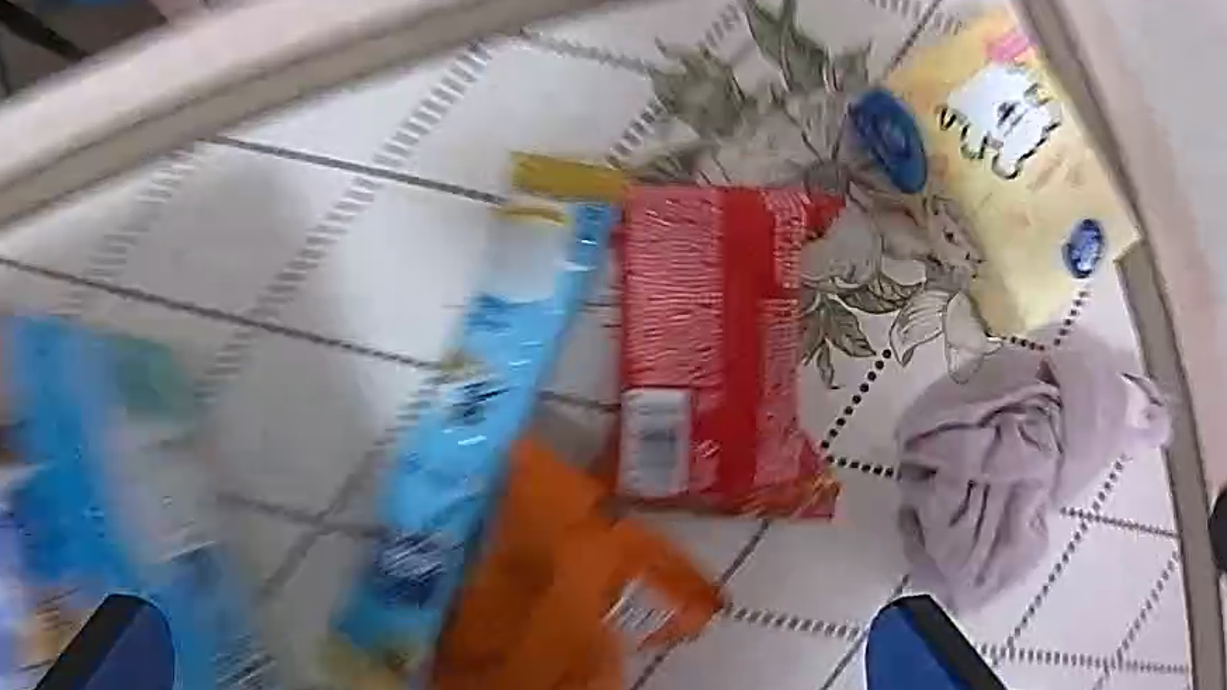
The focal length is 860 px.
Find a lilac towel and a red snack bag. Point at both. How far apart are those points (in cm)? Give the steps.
Lilac towel: at (1004, 444), depth ≈ 23.8 cm
Red snack bag: at (707, 342), depth ≈ 24.1 cm
Offset across the image ≈ 10.3 cm
Depth offset = 24.1 - 23.8 = 0.3 cm
Total distance = √(offset across the image² + depth offset²) = √(10.3² + 0.3²) = 10.3 cm
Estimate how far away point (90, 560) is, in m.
0.15
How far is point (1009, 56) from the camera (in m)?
0.23
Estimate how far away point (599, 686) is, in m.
0.22
